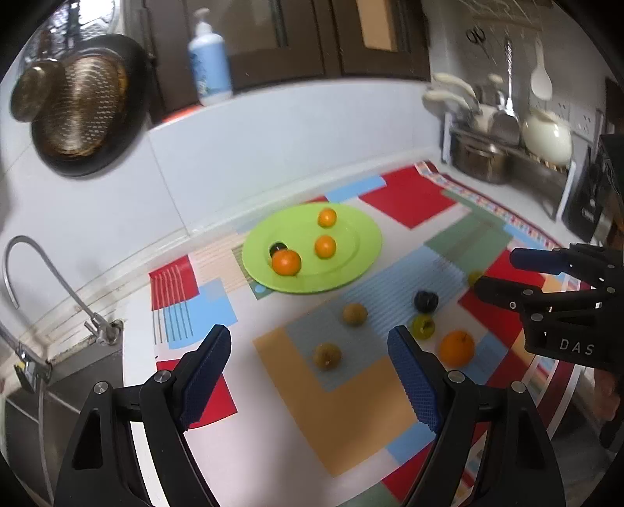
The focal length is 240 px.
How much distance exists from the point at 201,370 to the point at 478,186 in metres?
0.68

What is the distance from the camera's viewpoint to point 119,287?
1.152 ft

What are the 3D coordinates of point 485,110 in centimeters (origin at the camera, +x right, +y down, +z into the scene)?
(45.9, -40.1, 39.5)

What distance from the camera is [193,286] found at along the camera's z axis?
0.35m

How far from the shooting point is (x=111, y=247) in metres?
0.32

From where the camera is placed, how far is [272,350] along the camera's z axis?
0.26 m

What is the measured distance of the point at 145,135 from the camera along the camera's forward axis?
10.26 inches

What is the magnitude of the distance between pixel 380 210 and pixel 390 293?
8.09 inches

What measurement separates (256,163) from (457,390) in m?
0.42

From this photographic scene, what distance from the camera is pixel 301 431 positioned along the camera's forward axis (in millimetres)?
188

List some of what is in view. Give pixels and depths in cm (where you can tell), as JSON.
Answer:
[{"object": "kettle", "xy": [542, 137]}, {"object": "dark fruit", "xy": [278, 247], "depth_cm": 35.3}, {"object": "green fruit", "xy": [423, 327], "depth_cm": 22.7}, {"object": "pan", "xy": [86, 105]}, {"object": "dark plum", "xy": [426, 300], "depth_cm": 25.1}, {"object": "green plate", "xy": [351, 269], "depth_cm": 31.8}]

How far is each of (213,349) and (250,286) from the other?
253mm

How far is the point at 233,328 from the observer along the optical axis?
0.29 meters

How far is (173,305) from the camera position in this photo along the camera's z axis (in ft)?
1.05

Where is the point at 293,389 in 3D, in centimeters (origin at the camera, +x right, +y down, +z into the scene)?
(-1.6, 12.8, 22.2)

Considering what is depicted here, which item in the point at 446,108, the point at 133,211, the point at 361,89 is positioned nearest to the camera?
the point at 133,211

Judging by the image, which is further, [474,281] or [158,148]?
[158,148]

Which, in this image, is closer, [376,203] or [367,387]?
[367,387]
